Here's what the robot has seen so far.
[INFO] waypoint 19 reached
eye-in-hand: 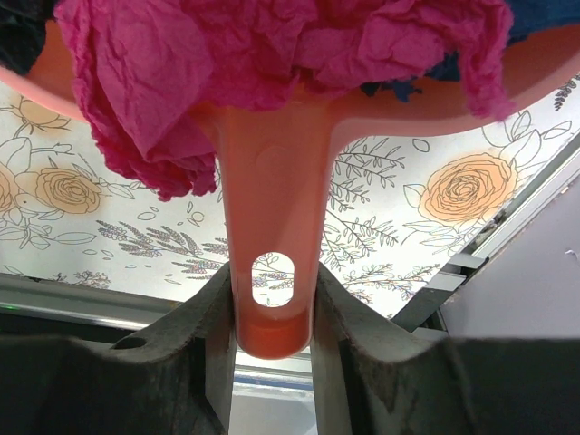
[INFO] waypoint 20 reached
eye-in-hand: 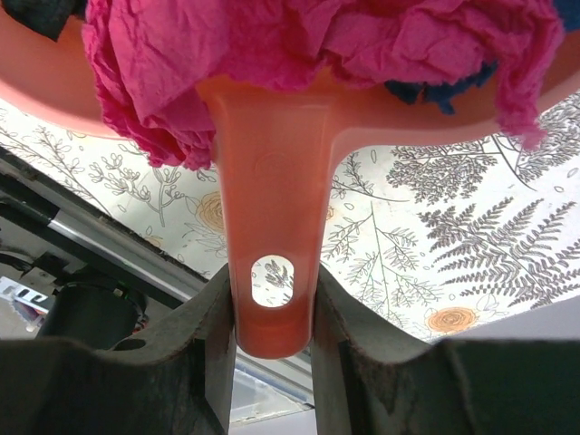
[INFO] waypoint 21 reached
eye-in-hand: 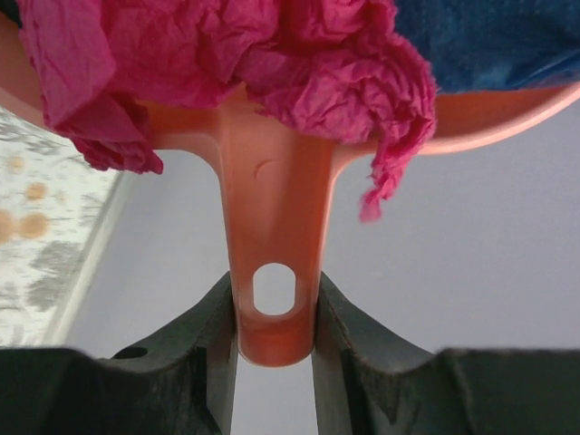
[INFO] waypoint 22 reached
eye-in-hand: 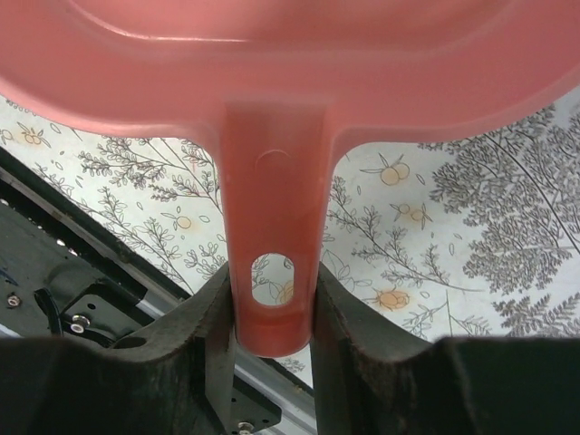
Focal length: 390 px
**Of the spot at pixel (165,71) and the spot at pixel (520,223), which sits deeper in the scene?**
The spot at pixel (520,223)

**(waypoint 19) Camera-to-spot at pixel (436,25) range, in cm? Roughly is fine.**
7 centimetres

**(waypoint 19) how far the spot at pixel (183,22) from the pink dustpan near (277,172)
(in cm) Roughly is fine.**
4 centimetres

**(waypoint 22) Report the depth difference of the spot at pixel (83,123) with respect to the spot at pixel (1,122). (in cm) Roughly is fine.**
-13 centimetres

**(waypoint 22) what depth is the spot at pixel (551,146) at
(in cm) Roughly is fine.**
20 centimetres

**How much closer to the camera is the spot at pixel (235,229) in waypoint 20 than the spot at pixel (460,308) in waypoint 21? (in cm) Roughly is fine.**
28 centimetres

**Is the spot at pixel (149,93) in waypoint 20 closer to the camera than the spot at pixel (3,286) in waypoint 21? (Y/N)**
Y

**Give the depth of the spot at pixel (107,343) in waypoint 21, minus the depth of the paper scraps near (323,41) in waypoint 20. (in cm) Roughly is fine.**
45 centimetres

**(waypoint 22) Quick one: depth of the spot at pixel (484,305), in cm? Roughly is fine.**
26 centimetres

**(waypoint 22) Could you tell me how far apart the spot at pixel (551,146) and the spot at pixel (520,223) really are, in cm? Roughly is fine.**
5 centimetres

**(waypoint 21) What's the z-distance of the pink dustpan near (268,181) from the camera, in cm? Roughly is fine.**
9 centimetres

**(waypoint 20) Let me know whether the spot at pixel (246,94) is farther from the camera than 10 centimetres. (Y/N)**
N

